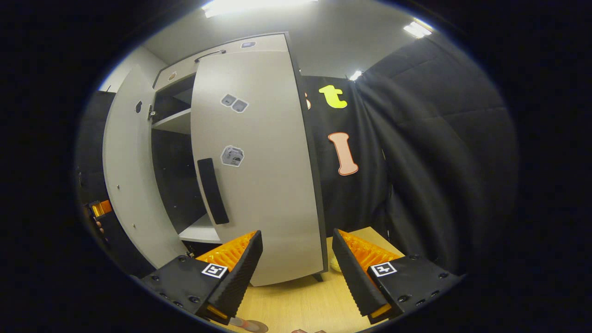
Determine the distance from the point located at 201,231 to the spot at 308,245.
38.6 cm
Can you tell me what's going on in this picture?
A wide-angle view past an open gripper with orange pads shows a pale cabinet with one door open, next to black curtains with colourful letter-like cutouts.
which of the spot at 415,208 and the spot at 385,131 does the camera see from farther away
The spot at 385,131
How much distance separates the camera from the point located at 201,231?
41.6 cm
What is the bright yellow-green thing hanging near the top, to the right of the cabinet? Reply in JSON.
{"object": "a cutout of the letter t"}
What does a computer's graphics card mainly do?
Renders images for display
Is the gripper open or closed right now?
The gripper is open.
